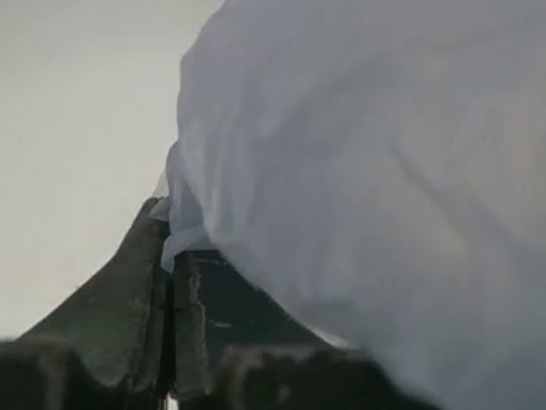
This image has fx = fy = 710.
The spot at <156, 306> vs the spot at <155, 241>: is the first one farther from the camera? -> No
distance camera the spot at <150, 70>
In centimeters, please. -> ~34.0 centimeters
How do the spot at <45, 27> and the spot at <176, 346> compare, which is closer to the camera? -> The spot at <176, 346>
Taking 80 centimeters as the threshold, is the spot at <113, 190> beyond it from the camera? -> No
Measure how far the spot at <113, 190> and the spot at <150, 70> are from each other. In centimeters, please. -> ~6.1 centimeters
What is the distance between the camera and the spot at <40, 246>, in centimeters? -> ~32.9 centimeters
